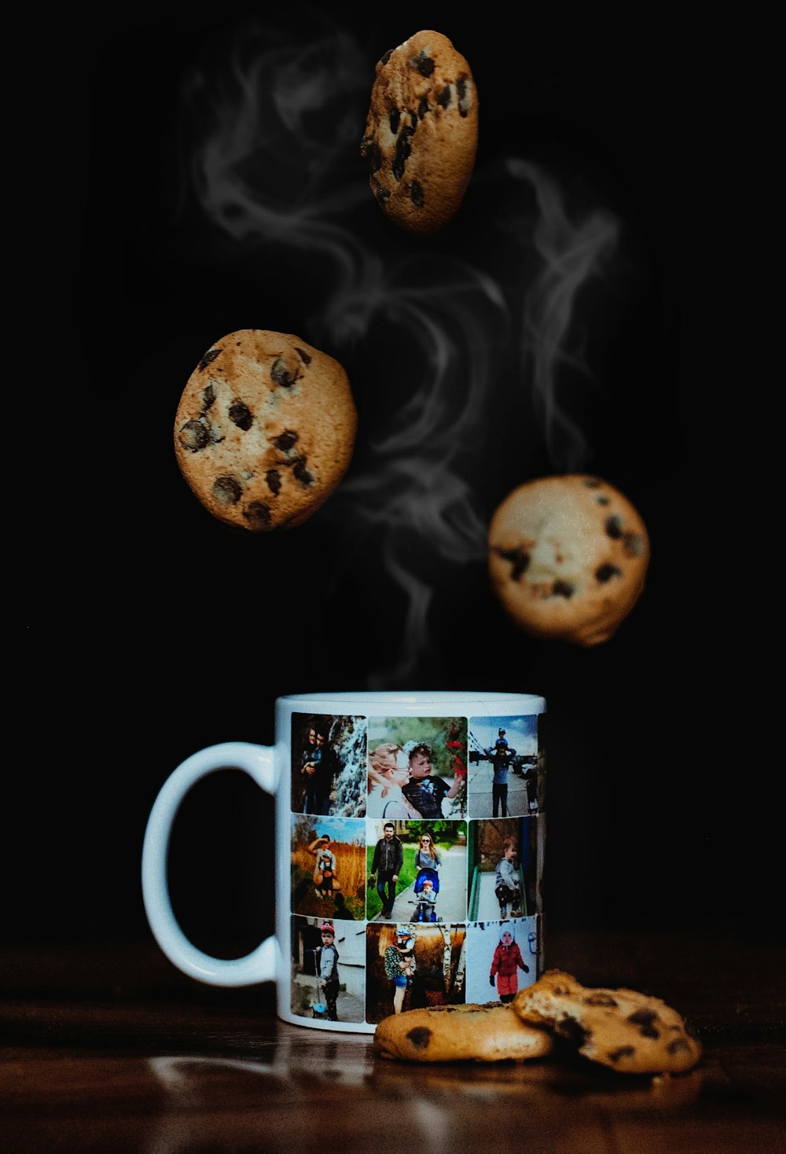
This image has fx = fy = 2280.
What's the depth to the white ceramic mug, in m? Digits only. 0.67
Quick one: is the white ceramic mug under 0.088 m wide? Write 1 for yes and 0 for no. 0
